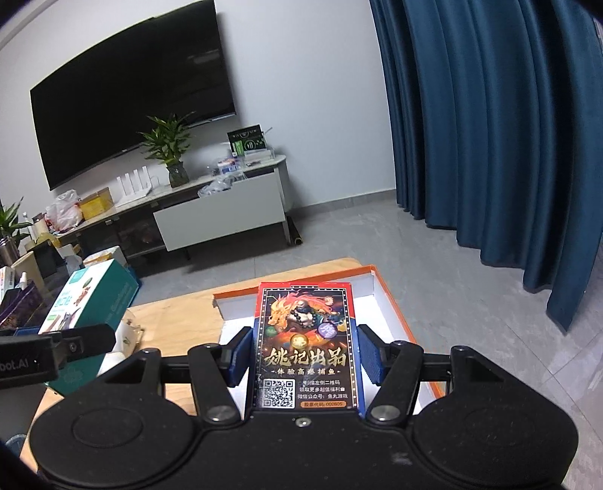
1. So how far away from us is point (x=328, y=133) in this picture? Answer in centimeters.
Roughly 157.3 centimeters.
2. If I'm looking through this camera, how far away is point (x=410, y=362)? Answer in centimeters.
Roughly 8.1 centimeters.
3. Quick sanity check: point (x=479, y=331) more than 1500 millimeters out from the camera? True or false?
False.
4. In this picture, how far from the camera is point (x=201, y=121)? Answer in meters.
Roughly 1.370 meters.
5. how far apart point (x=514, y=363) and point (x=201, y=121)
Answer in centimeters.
Roughly 178.2 centimeters.
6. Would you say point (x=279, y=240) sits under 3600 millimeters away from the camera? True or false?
True.
